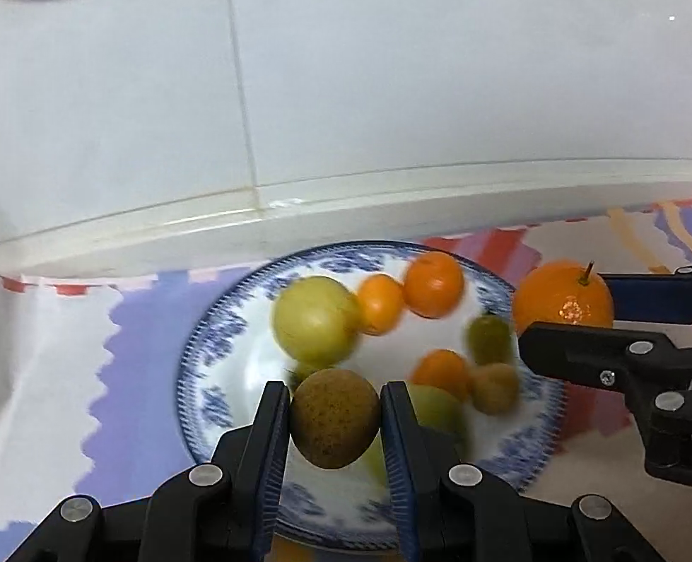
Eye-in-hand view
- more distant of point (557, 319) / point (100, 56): point (100, 56)
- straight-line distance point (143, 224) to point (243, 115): 11.0 centimeters
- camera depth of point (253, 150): 28.4 centimeters
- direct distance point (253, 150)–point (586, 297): 22.8 centimeters
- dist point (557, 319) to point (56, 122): 31.2 centimeters
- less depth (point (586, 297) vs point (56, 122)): point (586, 297)
